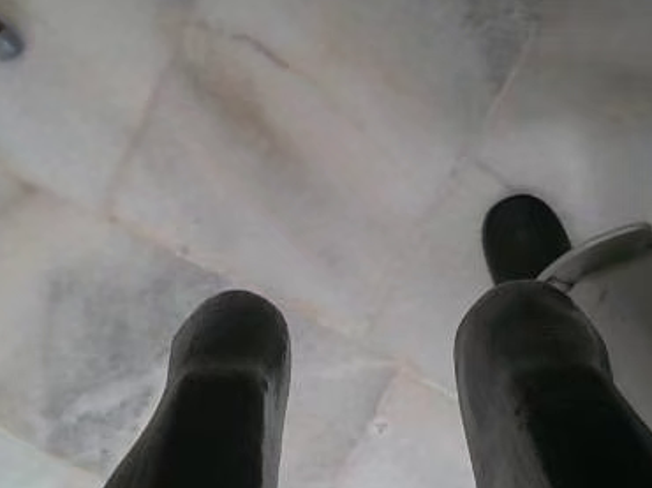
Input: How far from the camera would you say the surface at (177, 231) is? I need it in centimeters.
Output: I'd say 61.2cm.
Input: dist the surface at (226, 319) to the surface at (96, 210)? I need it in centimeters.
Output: It's about 56.4cm.
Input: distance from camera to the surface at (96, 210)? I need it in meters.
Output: The surface at (96, 210) sits about 0.622m away.
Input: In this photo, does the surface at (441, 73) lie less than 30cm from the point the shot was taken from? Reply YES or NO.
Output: NO
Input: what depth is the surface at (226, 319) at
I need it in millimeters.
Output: Somewhere near 91mm.
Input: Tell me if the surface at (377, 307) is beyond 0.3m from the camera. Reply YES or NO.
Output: YES
